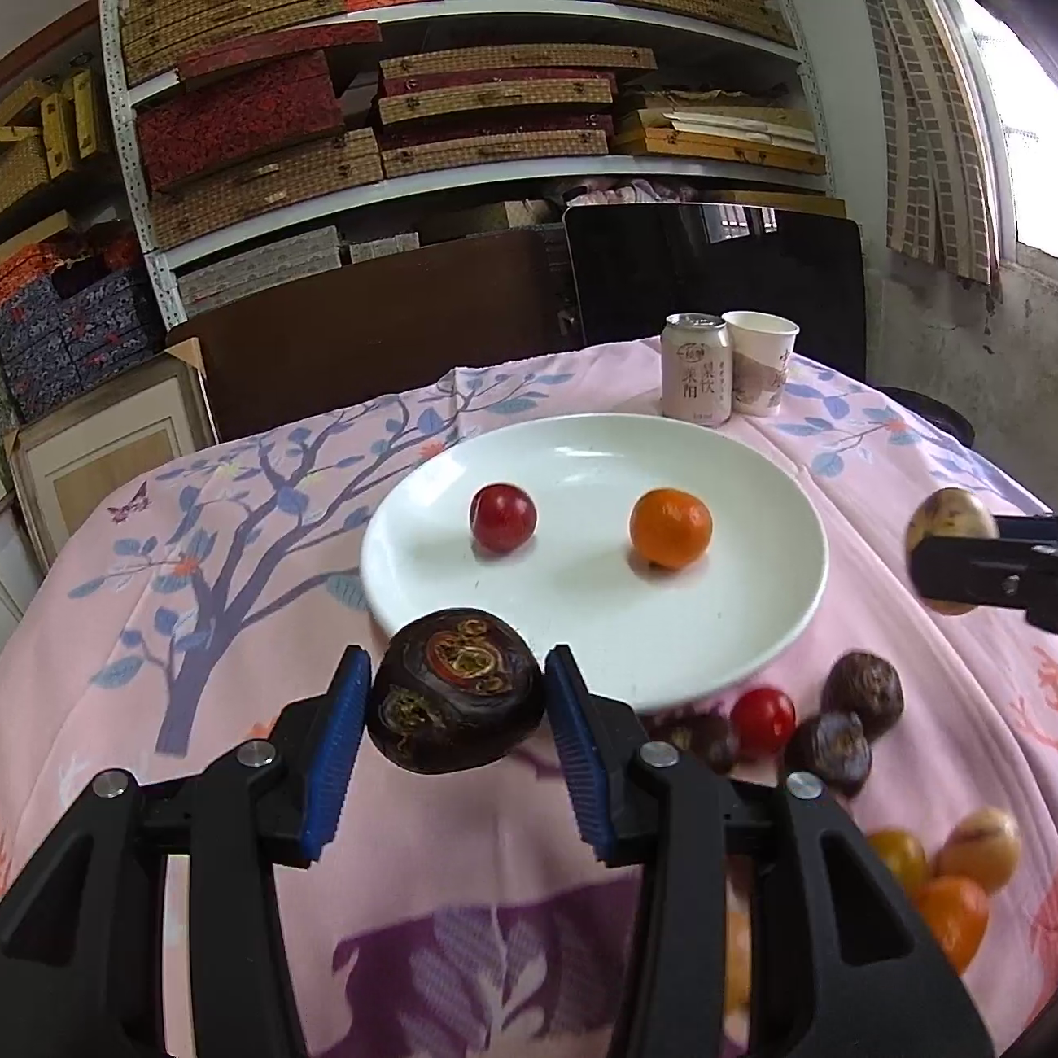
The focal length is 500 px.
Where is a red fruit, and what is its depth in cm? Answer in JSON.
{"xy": [501, 516], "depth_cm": 27.6}
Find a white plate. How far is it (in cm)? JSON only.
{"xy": [655, 640], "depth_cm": 22.0}
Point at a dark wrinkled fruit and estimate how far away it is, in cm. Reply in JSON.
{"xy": [456, 696], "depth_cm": 11.1}
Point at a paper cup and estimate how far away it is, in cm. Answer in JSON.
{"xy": [763, 339], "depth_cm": 34.1}
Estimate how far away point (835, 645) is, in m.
0.194
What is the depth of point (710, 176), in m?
0.945
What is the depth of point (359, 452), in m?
0.454
